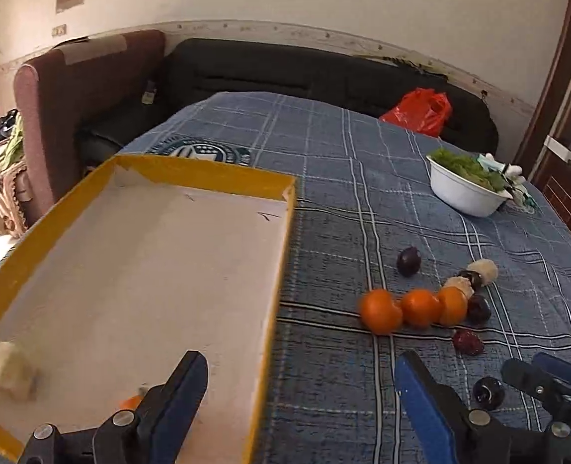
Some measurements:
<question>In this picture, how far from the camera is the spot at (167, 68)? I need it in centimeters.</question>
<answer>Approximately 143.9 cm.</answer>
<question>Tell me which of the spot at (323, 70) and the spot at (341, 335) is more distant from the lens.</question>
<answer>The spot at (323, 70).</answer>
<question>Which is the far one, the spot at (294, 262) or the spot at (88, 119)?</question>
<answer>The spot at (88, 119).</answer>
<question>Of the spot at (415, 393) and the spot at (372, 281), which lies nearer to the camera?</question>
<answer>The spot at (415, 393).</answer>
